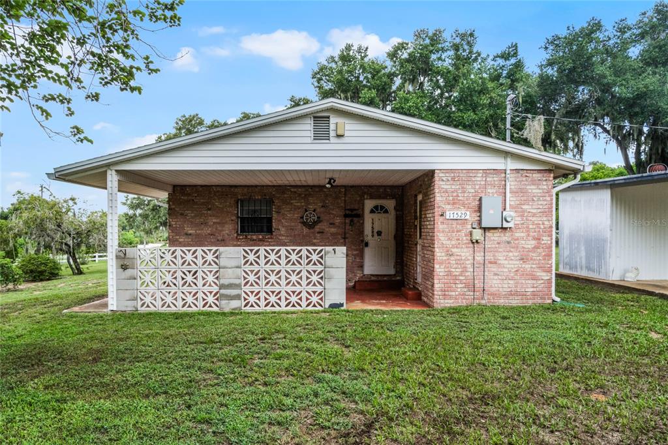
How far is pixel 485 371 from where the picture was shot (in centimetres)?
368

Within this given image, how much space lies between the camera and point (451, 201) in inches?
262

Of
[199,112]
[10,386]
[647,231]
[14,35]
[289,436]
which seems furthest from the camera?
[199,112]

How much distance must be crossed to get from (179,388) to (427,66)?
2448 cm

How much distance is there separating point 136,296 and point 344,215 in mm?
5018

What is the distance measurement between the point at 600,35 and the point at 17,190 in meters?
30.7

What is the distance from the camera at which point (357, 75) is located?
23.6m

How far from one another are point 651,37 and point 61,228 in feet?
100

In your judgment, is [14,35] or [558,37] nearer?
[14,35]

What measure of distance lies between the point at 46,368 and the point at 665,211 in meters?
13.4

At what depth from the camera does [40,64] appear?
4.96 meters

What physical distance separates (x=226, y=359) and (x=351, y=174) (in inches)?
184

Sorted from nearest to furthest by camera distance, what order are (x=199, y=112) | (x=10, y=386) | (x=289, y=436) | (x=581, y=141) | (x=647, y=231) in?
(x=289, y=436)
(x=10, y=386)
(x=647, y=231)
(x=581, y=141)
(x=199, y=112)

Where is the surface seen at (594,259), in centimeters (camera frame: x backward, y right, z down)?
(-961, 718, 102)

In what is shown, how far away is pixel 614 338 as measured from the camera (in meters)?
4.68

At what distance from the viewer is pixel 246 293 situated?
7.03 m

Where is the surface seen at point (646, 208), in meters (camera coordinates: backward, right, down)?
(-9.29, 8.33, -0.37)

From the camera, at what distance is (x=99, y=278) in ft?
40.8

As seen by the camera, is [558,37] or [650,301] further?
[558,37]

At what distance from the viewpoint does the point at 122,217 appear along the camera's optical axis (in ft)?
79.8

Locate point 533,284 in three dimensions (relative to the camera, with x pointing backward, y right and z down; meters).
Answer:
(-6.64, 3.81, 1.17)

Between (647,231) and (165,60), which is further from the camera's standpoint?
(647,231)

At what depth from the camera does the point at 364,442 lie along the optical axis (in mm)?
2525
